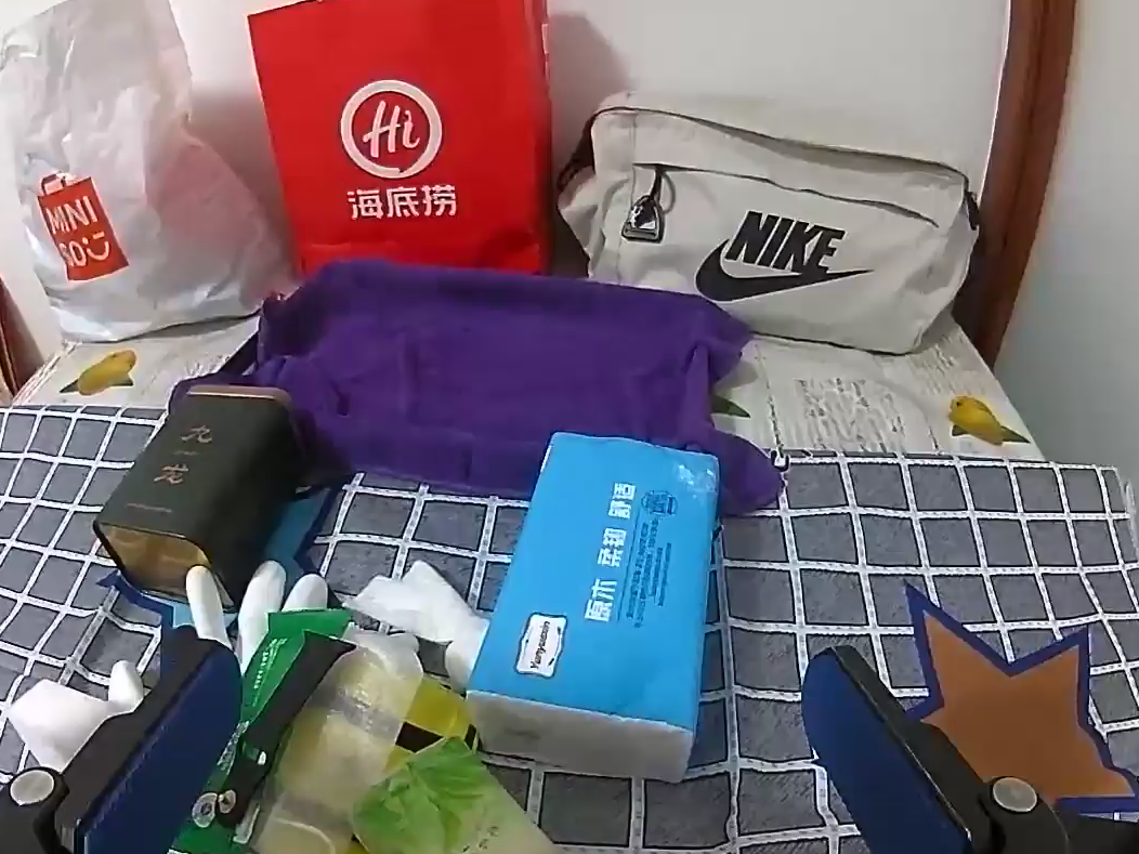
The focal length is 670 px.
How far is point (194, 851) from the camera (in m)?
0.209
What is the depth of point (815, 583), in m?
0.328
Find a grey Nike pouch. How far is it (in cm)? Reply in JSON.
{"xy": [810, 239], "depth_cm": 46.6}
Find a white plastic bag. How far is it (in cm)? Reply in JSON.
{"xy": [142, 230], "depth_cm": 46.4}
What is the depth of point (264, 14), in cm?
42.2
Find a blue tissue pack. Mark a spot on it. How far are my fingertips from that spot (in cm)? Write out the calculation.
Where the fingertips would meet: pixel (525, 639), depth: about 12.9 cm
Blue tissue pack: pixel (593, 649), depth: about 24.6 cm
Ahead = object depth - fingertip depth = 24.6 - 12.9 = 11.7 cm
Right of the fingertips: about 2.7 cm
Down from the fingertips: about 3.7 cm
Distance = sqrt(ahead^2 + right^2 + down^2) = sqrt(11.7^2 + 2.7^2 + 3.7^2) = 12.6 cm
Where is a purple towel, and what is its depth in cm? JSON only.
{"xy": [443, 377], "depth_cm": 47.8}
